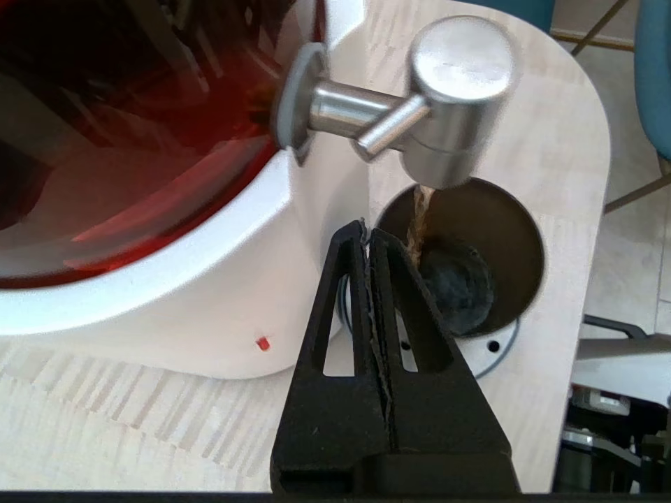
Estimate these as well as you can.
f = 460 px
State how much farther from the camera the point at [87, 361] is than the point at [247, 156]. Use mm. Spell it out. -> two hundred forty millimetres
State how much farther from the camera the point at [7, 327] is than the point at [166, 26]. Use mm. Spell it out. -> twenty-six millimetres
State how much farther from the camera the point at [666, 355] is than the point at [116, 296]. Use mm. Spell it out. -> six hundred sixty-four millimetres
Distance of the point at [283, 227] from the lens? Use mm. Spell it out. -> one hundred thirty-nine millimetres
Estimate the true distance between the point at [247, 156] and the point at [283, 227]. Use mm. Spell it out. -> twenty-three millimetres
